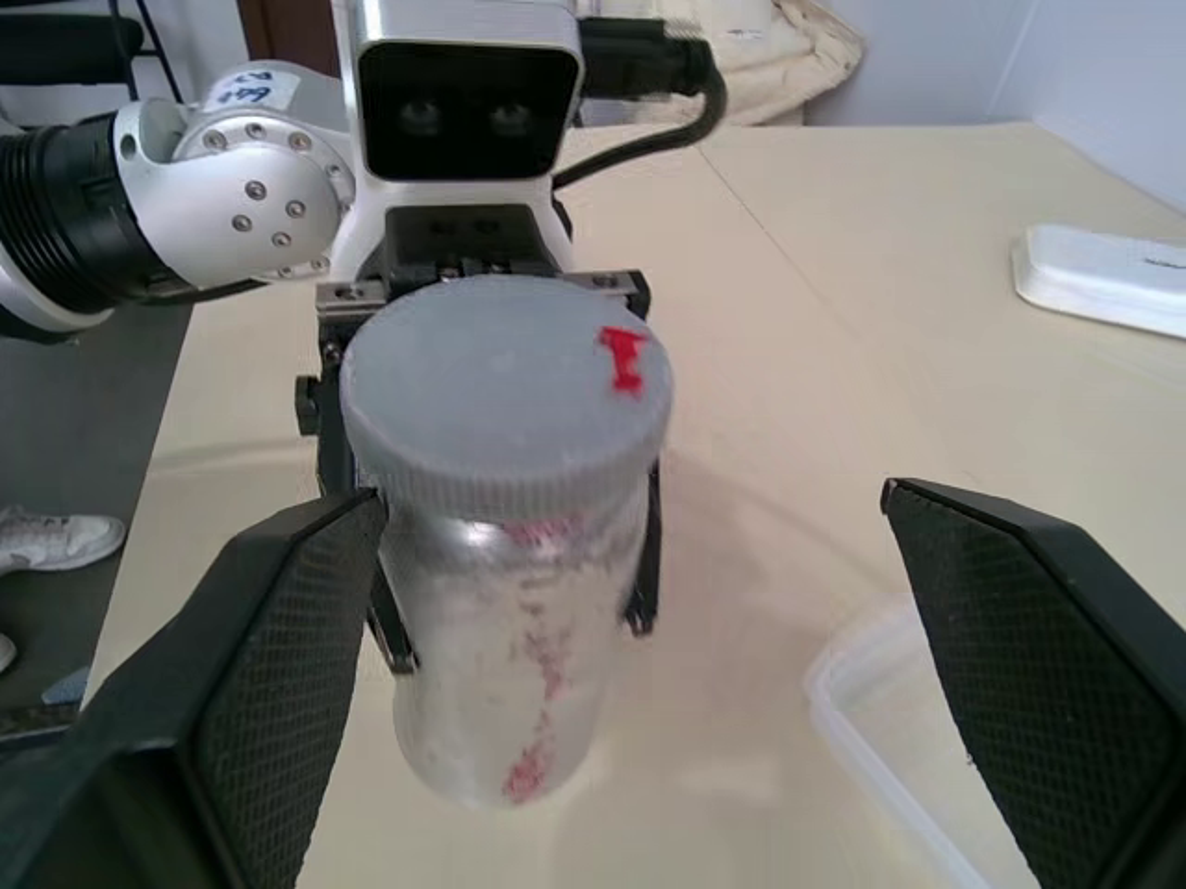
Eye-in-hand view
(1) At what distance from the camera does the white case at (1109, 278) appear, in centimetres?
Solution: 49 centimetres
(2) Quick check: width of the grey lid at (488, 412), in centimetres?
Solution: 5 centimetres
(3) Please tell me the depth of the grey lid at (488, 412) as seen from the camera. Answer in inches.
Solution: 4 inches
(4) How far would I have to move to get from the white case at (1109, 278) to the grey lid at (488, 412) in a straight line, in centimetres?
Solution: 55 centimetres
